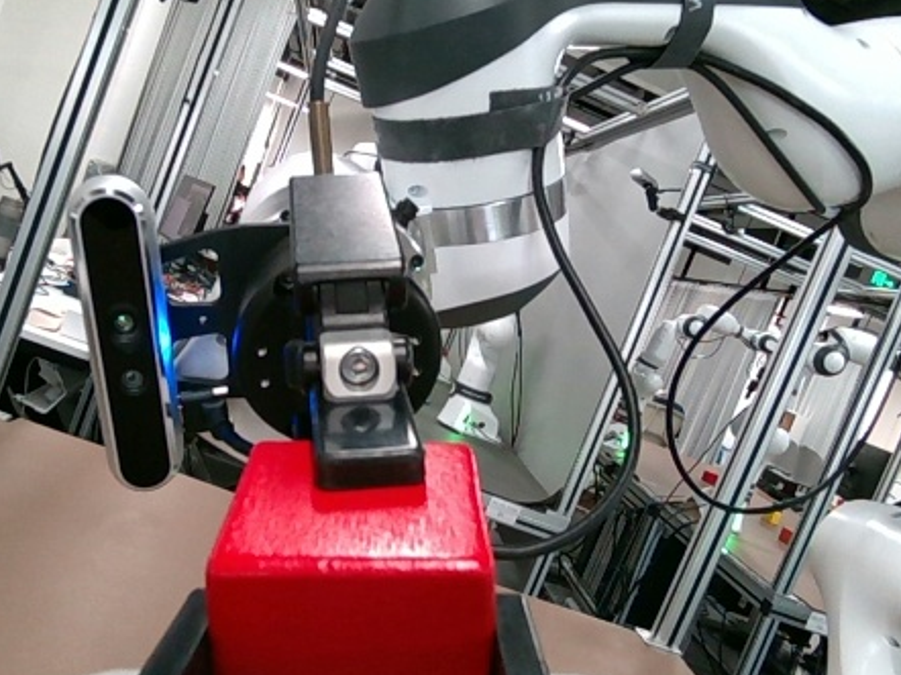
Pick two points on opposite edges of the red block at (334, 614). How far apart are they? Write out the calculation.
True size ≈ 4.8 cm
Opposite edges: (208, 614), (494, 614)
Size in pixels = 494 - 208 = 286 px
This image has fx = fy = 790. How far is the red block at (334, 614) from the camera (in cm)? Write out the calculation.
Depth = focal length · true size / size in pixels = 790 · 4.8 / 286 = 13.3 cm
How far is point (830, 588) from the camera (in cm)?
73.5
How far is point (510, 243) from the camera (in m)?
0.433
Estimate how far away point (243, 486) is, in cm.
15.6
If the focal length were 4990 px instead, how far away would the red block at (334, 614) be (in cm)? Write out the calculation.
Depth = focal length · true size / size in pixels = 4990 · 4.8 / 286 = 83.7 cm
